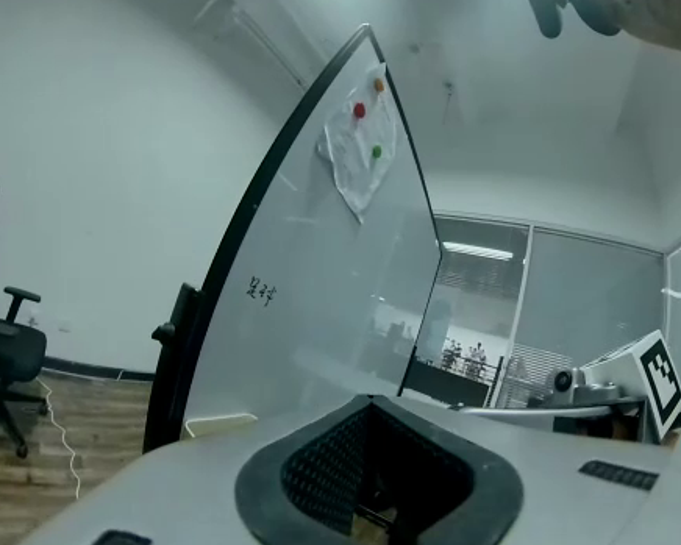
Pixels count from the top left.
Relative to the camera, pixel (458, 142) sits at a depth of 225.1 cm.
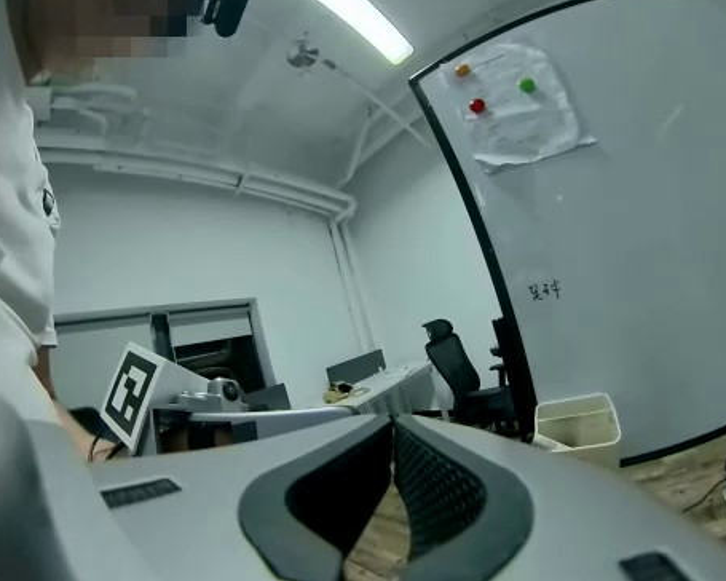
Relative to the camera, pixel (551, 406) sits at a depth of 30.6 cm.
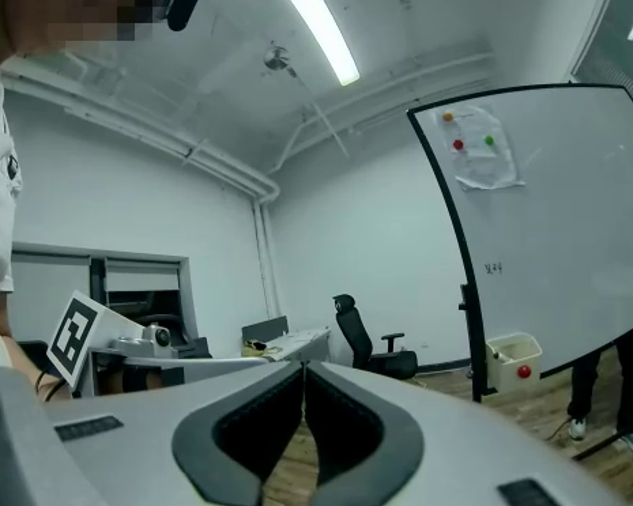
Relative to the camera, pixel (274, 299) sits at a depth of 280.0 cm.
